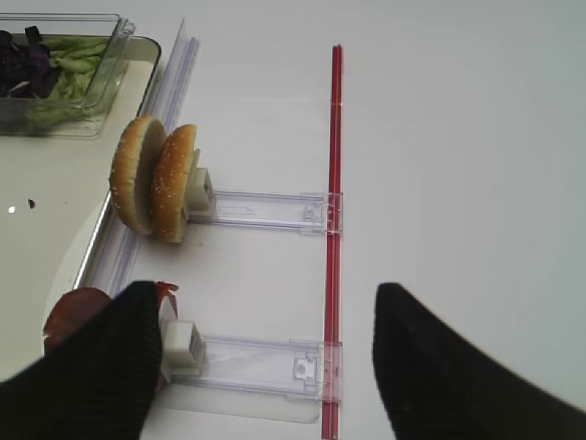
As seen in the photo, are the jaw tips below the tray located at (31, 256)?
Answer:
Yes
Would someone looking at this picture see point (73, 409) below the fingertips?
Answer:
Yes
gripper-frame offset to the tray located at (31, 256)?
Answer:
Left 7.4 inches, down 4.9 inches, forward 9.8 inches
